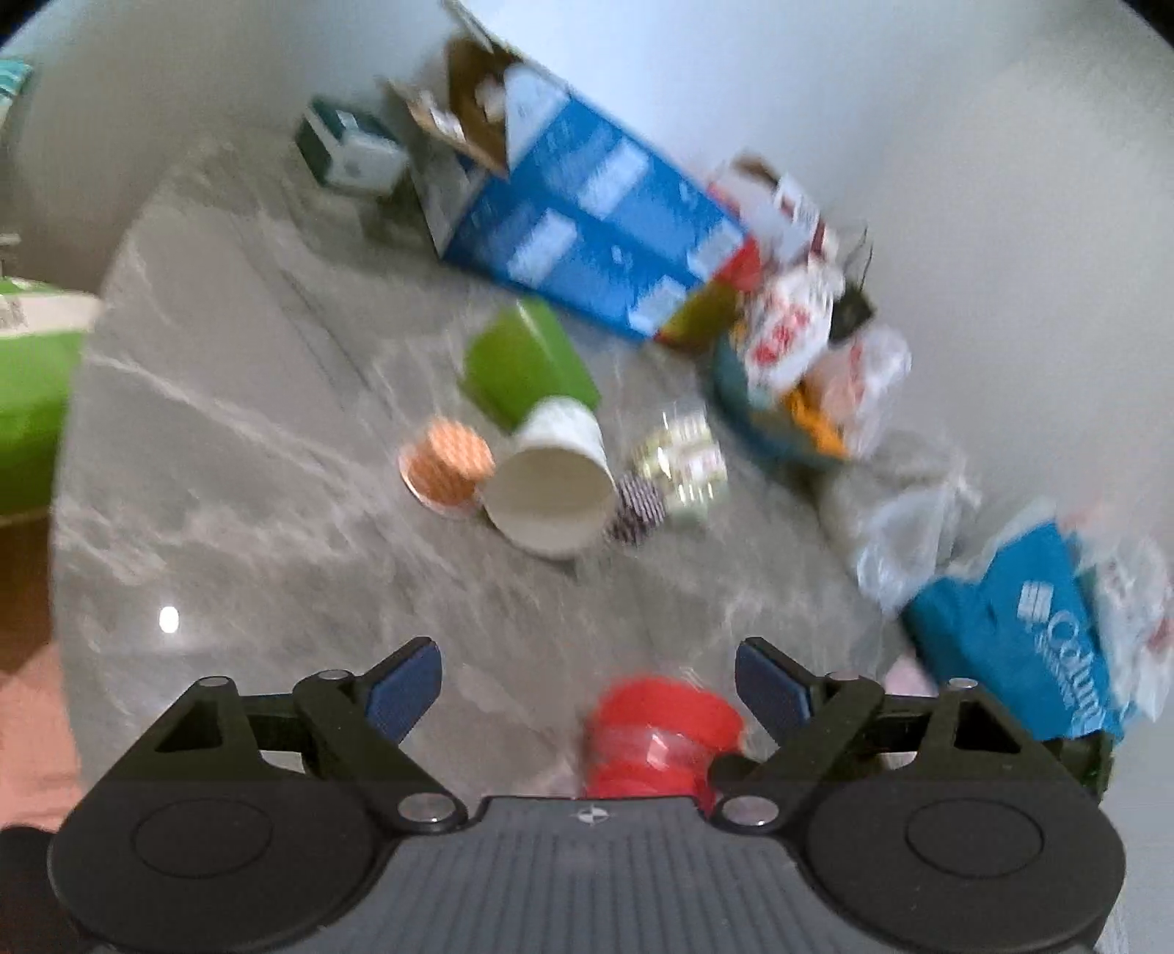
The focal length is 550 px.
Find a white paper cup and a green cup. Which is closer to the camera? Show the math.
White paper cup: pixel (548, 498), depth ≈ 29.1 cm
Green cup: pixel (519, 362), depth ≈ 34.0 cm
Compare the depths: 29.1 < 34.0
Closer: white paper cup
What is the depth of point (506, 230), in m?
0.471
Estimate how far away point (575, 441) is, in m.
0.279
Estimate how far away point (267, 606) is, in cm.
19.2
